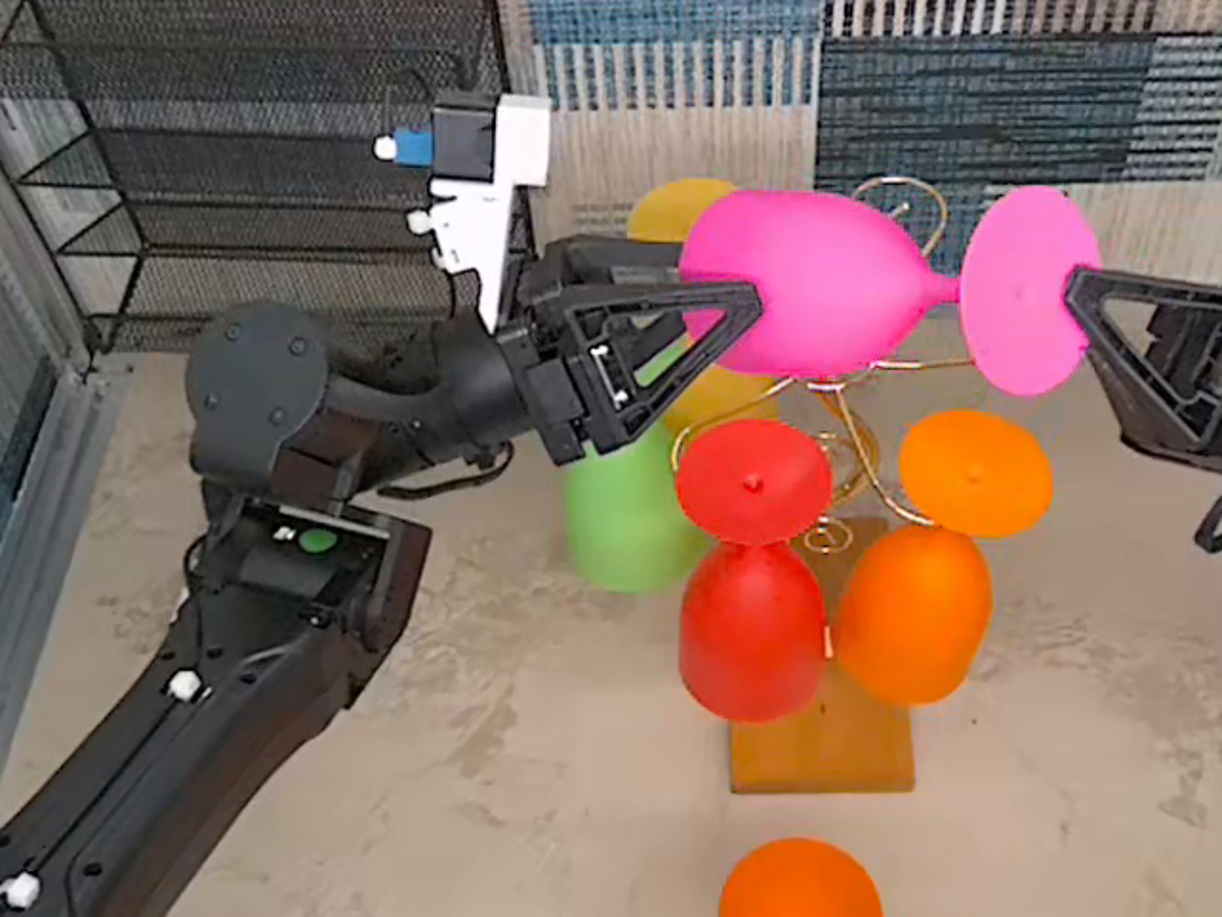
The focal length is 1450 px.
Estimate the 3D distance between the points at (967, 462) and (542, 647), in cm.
43.6
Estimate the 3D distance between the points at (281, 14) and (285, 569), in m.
0.592
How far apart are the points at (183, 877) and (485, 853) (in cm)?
44.0
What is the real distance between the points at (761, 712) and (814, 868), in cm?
9.2
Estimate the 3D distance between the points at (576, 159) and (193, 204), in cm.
31.2
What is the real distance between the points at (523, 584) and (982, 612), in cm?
40.0
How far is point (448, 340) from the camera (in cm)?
60.4
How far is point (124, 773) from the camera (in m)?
0.503
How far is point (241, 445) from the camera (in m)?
0.530
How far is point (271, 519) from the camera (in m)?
0.618
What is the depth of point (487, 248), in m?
0.582
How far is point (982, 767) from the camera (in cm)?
97.2
